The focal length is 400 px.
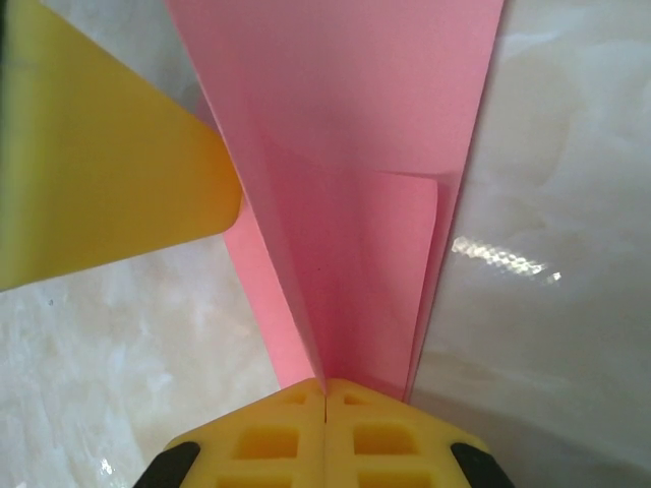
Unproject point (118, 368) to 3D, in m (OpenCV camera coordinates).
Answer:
(-0.081, 0.047, 0.154)

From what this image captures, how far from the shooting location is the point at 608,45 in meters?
0.068

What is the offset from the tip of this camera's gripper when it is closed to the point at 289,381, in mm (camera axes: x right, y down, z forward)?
(-10, -1, 11)

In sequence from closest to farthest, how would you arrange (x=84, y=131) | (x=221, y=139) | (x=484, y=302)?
(x=84, y=131), (x=484, y=302), (x=221, y=139)

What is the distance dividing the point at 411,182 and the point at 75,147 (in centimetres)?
6.2

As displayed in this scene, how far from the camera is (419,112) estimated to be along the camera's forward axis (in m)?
0.087

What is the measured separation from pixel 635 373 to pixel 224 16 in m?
0.129

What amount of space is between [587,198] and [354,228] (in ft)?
0.154

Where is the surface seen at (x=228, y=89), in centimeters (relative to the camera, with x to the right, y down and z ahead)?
(-2.7, -4.4, 11.1)

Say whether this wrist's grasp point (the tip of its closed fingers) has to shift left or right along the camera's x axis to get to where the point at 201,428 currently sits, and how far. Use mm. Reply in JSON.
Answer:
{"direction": "left", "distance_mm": 22}

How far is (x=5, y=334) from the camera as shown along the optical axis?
0.225 meters

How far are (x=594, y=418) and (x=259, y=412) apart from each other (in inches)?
2.27

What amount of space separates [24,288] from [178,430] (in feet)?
0.475

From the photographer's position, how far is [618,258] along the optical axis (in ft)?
0.216

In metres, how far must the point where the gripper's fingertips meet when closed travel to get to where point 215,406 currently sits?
0.046

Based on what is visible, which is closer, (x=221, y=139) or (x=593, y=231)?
(x=593, y=231)

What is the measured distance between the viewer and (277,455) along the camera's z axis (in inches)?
2.82

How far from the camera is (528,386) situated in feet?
0.238

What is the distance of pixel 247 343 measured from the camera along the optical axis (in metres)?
0.114

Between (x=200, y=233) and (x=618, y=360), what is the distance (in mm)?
91

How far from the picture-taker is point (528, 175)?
7.4cm

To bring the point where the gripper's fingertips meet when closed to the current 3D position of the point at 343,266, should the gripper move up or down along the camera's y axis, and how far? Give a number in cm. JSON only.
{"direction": "up", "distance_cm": 3.1}

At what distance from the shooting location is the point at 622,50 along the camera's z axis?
0.067m

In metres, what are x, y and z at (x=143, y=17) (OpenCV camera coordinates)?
(-0.071, -0.090, 0.155)

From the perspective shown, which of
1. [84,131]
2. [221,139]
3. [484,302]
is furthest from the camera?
[221,139]

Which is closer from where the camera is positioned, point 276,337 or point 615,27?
point 615,27
